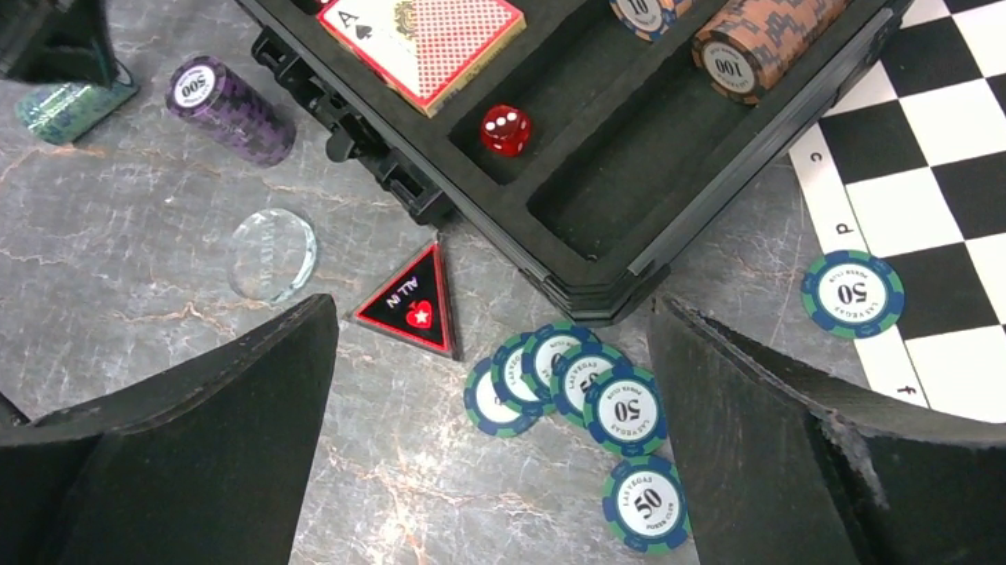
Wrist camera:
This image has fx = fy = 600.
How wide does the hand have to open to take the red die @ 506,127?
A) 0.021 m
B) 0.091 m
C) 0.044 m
A)
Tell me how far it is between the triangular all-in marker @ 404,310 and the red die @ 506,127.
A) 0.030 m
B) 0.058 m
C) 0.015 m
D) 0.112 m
D)
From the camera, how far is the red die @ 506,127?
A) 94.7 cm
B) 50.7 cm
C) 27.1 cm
C)
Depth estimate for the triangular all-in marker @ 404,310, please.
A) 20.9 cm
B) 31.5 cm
B)
